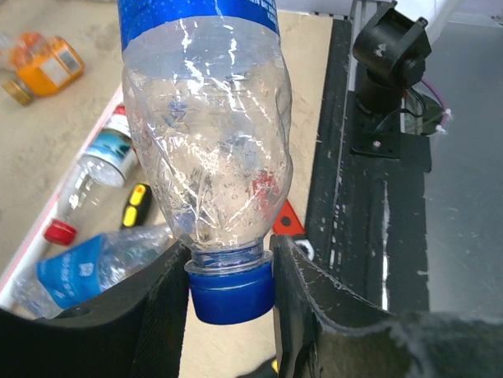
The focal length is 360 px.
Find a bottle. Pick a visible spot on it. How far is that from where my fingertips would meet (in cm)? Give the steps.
Where the fingertips would meet: pixel (237, 240), depth ≈ 14.8 cm
Bottle: pixel (208, 90), depth ≈ 10.6 cm
Forward = object depth - fingertip depth = 10.6 - 14.8 = -4.2 cm
Right of the fingertips ≈ -0.7 cm
Down from the fingertips ≈ -5.2 cm
Total distance = sqrt(forward^2 + right^2 + down^2) = sqrt((-4.2)^2 + (-0.7)^2 + (-5.2)^2) = 6.7 cm
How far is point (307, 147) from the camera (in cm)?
51.4
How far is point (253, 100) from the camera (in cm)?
11.2
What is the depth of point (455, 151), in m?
0.498
